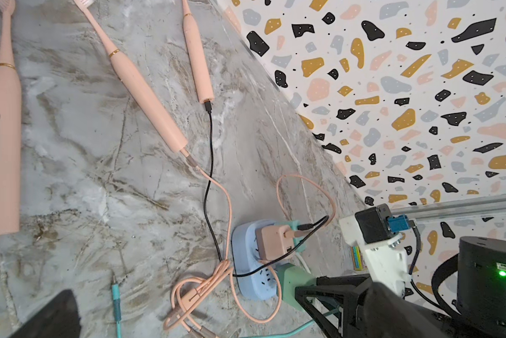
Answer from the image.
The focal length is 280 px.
> Under the convention that brightness falls off with distance from the lens in a depth image, which object shows up more dimly, the unplugged toothbrush @ [1, 138] or the pink electric toothbrush @ [190, 24]?
a) the unplugged toothbrush
b) the pink electric toothbrush
b
> Shifting the gripper to the camera's right: is that moving closer to the unplugged toothbrush @ [1, 138]?
a) yes
b) no
b
> If someone named the wrong side of the pink electric toothbrush @ [190, 24] for the unplugged toothbrush @ [1, 138] from the camera's view, which side would the error say: right or left?
a) right
b) left
a
> If the unplugged toothbrush @ [1, 138] were perfectly sharp in this shot, would any blur on the pink electric toothbrush @ [190, 24] come from it being in front of the focus or behind the focus?
a) in front of the focus
b) behind the focus
b
